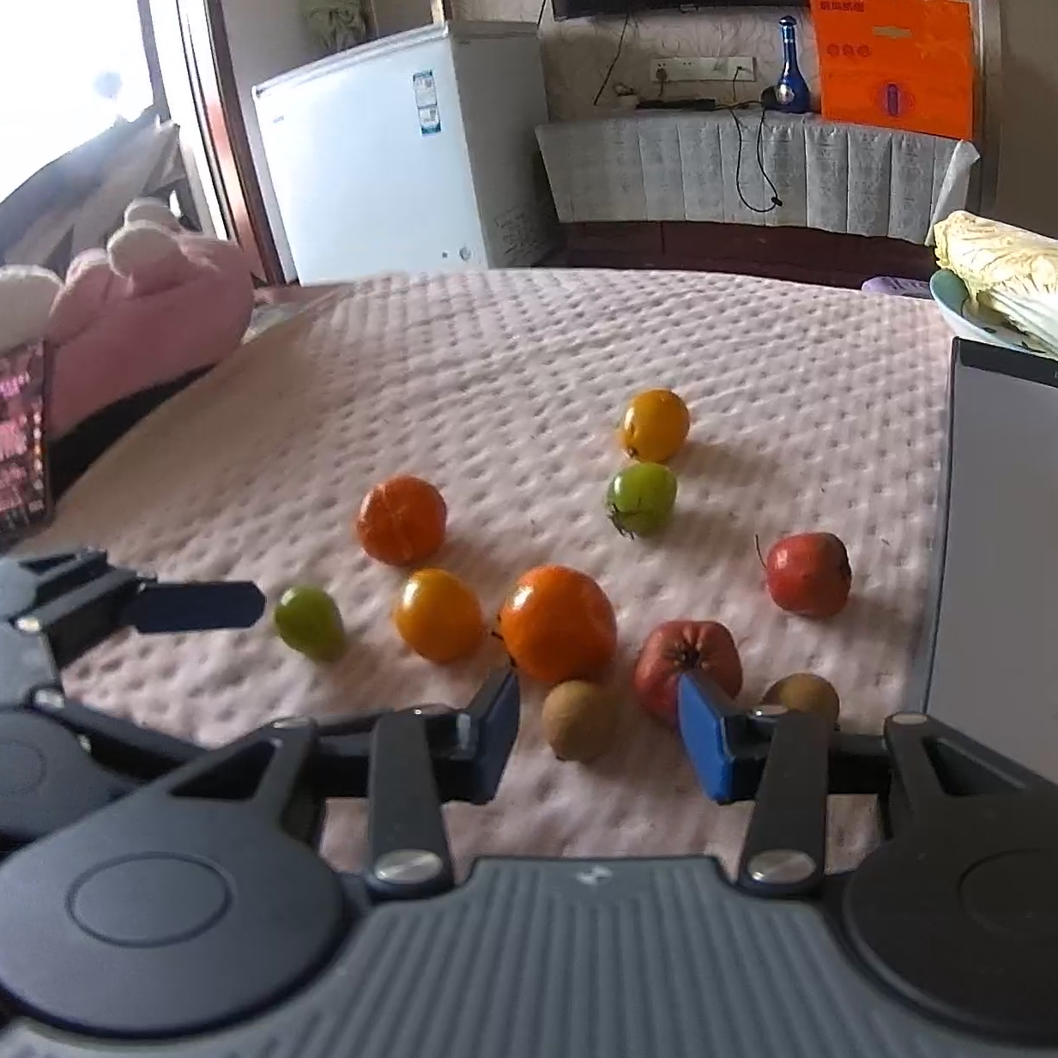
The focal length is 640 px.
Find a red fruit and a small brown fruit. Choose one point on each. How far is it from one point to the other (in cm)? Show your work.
Red fruit: at (680, 644), depth ≈ 18.1 cm
Small brown fruit: at (579, 710), depth ≈ 18.2 cm
Gap in the image plane ≈ 3.5 cm
Depth gap = 18.2 − 18.1 = 0.1 cm
Distance = √(gap in the image plane² + depth gap²) = √(3.5² + 0.1²) = 3.5 cm
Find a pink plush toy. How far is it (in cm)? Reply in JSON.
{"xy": [155, 307], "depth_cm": 40.0}
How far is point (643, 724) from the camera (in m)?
0.197
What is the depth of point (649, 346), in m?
0.408
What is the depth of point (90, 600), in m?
0.155
